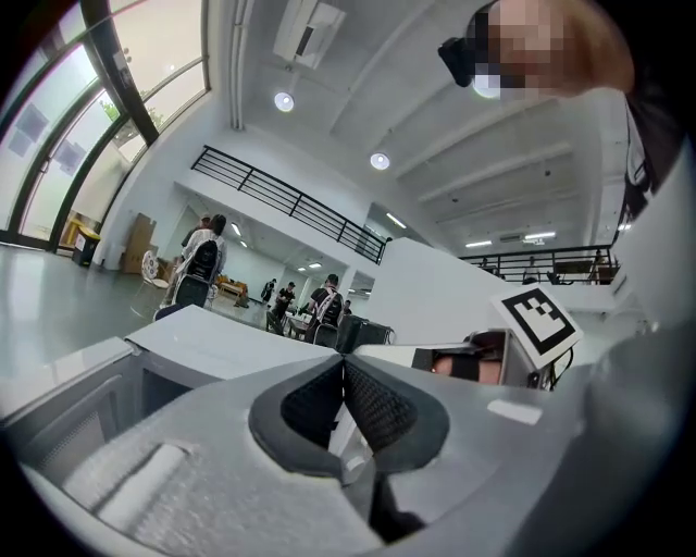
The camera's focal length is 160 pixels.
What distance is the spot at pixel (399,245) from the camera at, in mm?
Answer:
4278 millimeters
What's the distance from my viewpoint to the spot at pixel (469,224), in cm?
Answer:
530.1 centimeters
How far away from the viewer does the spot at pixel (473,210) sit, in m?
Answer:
4.652 meters
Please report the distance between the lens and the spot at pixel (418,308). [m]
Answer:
3.102 meters
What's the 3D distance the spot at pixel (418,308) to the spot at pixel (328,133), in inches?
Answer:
213.8 inches
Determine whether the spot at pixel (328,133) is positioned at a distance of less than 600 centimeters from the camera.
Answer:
yes
